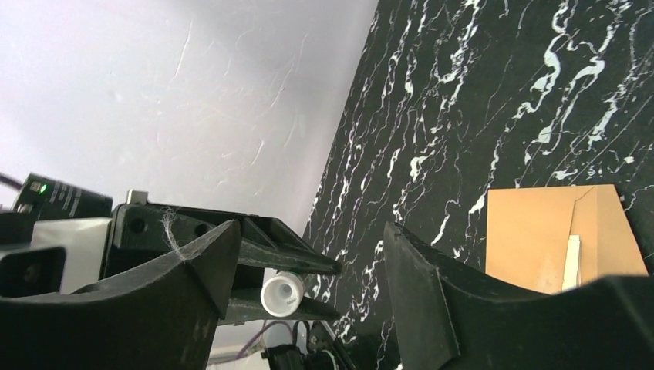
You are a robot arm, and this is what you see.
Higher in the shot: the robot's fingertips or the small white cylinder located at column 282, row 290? The robot's fingertips.
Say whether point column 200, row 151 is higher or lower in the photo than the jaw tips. Higher.
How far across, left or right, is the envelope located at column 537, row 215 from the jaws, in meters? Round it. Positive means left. -0.24
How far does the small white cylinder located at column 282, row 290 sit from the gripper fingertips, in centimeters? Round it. 4
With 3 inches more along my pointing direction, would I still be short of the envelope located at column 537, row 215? Yep.
